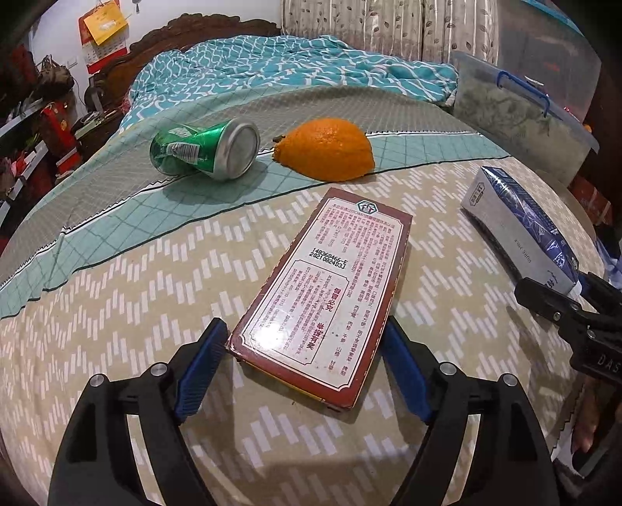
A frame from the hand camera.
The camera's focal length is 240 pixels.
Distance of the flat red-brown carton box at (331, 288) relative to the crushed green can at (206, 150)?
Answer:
About 5.4in.
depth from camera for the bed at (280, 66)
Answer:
About 28.9in.
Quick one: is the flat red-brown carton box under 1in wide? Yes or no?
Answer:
No.
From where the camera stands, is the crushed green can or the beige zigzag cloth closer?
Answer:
The beige zigzag cloth.
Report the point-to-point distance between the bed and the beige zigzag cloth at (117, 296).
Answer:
About 40.1in.
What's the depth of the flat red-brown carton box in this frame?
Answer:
About 4.3in.
